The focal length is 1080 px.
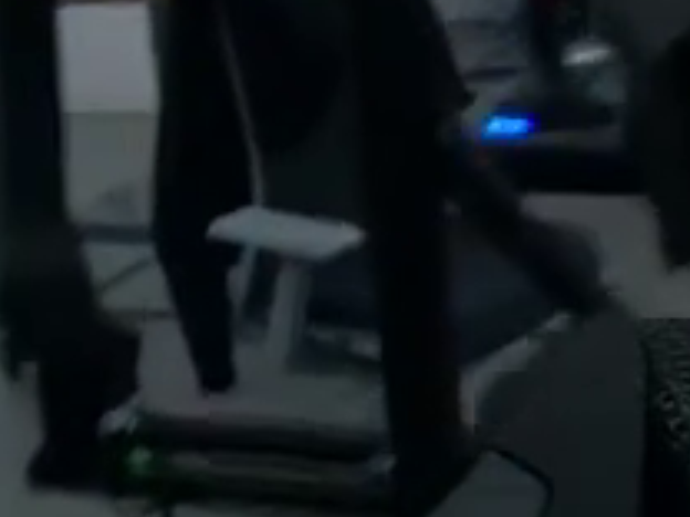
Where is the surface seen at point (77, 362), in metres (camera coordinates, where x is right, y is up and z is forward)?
(-0.161, -0.063, 0.717)

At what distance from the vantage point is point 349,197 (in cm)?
183.8

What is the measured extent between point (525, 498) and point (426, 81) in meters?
0.501

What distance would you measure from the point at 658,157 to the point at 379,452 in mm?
497

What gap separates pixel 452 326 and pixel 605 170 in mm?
431

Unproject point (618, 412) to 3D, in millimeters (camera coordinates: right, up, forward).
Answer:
(21, -12, 81)

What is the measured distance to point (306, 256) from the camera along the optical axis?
1661 millimetres

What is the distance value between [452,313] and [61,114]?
27.1 cm

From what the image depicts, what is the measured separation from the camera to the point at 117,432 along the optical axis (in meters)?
0.751

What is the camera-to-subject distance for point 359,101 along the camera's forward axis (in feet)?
1.857

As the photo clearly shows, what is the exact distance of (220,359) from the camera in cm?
194.7

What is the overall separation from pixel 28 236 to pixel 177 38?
1.230m

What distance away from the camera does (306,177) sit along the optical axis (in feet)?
6.155

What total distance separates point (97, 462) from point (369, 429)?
0.176 metres

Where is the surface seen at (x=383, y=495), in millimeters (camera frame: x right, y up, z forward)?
(26, -141, 664)

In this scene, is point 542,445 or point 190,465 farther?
point 190,465

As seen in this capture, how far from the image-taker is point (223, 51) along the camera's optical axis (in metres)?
1.869

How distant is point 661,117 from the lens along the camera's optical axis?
217 millimetres

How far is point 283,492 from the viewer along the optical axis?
0.697 m
